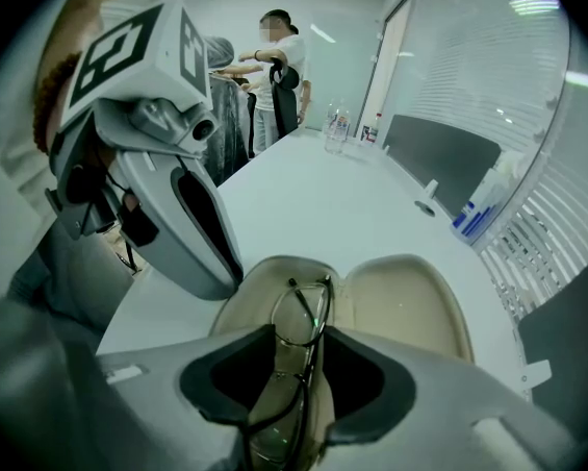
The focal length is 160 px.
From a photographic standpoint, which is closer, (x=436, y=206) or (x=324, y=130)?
(x=436, y=206)

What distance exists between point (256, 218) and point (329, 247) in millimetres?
111

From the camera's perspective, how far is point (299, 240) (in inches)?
8.02

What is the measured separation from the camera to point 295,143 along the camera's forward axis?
0.628m

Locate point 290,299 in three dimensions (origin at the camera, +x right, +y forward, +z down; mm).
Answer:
(-3, 129, 56)

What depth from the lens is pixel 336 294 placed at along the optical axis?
13.1 cm

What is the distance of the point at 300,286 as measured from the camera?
13.6cm

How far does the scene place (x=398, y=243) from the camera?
0.231 m

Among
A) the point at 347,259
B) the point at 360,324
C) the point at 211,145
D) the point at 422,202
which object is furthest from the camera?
the point at 211,145

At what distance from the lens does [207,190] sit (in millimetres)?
116

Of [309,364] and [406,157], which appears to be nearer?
[309,364]

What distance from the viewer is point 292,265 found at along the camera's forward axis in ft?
0.440

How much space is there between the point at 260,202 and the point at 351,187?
0.751ft

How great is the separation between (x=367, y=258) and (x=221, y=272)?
0.587ft

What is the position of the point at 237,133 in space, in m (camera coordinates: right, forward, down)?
(-0.274, 0.678, -0.497)

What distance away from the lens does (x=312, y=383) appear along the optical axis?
84 millimetres

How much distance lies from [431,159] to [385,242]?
1.791 ft

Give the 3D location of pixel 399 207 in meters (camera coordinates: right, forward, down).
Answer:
(0.249, 0.329, -0.069)

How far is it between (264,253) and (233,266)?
7.0 cm

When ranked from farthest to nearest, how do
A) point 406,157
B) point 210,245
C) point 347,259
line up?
1. point 406,157
2. point 347,259
3. point 210,245

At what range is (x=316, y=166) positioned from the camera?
17.05 inches

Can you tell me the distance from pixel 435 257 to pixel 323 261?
8.67 inches

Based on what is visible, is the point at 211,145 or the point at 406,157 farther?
the point at 406,157
